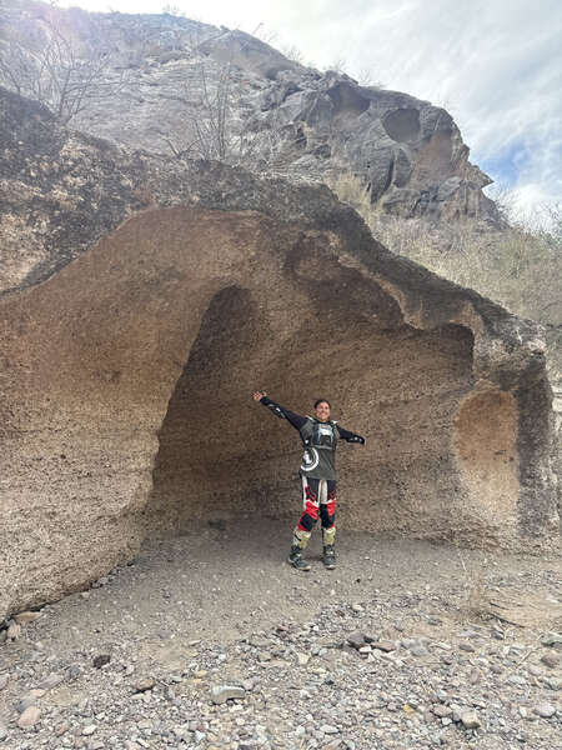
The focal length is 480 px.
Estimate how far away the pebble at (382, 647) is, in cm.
240.0
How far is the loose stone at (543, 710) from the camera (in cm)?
190.4
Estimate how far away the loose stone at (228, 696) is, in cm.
204.7
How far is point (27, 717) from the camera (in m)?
1.994
